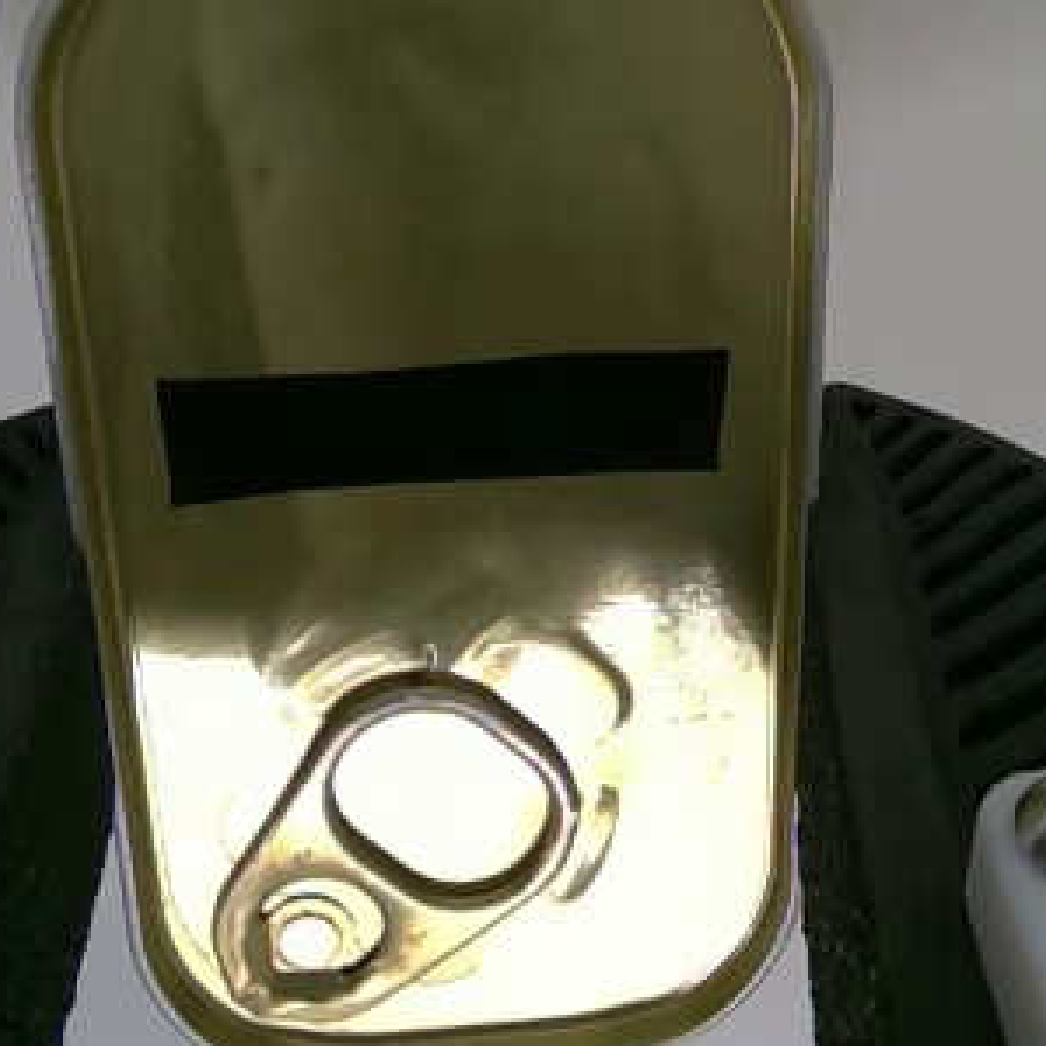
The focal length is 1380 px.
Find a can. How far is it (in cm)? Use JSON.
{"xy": [421, 162], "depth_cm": 9.7}
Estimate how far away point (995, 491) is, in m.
0.101
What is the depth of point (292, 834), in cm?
10.5
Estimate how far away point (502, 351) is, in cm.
10.0
